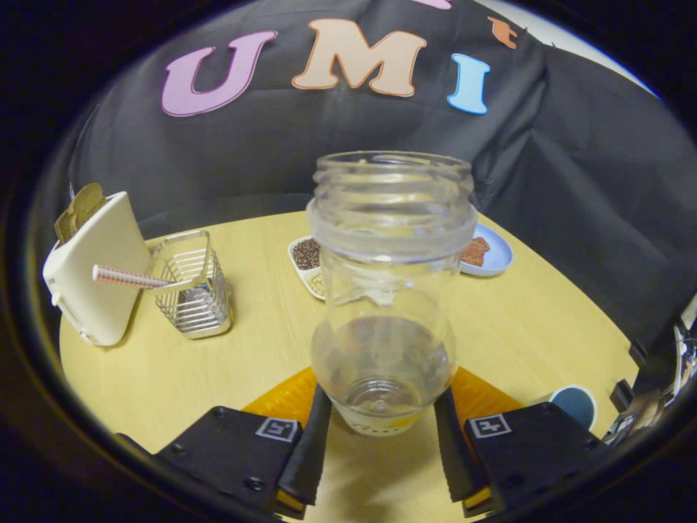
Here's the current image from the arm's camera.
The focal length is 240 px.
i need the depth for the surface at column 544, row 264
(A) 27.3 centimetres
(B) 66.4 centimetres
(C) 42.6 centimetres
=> C
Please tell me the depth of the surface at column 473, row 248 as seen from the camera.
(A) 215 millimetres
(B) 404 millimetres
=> B
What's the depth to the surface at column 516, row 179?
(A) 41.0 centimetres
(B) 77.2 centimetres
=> B
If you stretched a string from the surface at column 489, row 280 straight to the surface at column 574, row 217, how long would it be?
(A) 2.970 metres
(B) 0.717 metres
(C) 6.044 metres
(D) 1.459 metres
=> B
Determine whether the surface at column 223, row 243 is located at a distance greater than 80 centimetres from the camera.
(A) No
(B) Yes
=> A
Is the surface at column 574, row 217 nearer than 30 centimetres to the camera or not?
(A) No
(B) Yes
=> A
